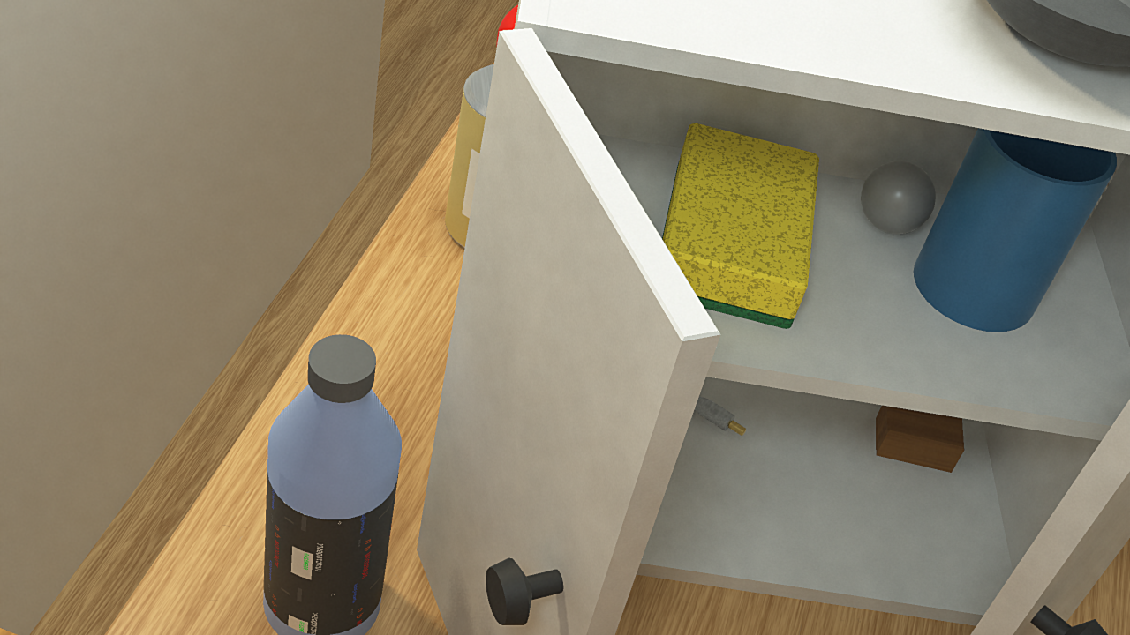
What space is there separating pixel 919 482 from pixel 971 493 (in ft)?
0.110

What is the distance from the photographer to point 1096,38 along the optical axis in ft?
1.859

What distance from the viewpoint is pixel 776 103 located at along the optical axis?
2.547 feet

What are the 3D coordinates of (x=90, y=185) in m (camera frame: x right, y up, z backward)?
(-0.444, 0.124, -1.320)

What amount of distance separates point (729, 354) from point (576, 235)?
0.652ft

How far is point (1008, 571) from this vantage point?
0.844m

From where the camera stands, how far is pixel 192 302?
1.670 m

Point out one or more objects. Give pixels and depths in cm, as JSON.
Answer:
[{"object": "plug", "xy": [718, 415], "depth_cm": 88.0}, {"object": "block", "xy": [919, 437], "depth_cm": 87.6}]

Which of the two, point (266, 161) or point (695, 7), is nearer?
point (695, 7)

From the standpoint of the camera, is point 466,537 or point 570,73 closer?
point 466,537

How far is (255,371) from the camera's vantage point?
6.103 ft

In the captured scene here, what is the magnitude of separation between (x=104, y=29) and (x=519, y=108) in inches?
32.27

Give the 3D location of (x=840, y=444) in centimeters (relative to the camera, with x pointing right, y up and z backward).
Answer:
(17.5, -8.0, -89.5)

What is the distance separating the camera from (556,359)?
55.0 centimetres

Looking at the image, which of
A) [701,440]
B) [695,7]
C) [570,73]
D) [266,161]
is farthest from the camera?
[266,161]

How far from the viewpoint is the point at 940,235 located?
2.380 ft

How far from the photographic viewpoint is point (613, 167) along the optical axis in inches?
19.78

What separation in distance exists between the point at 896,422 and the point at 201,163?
3.075 feet
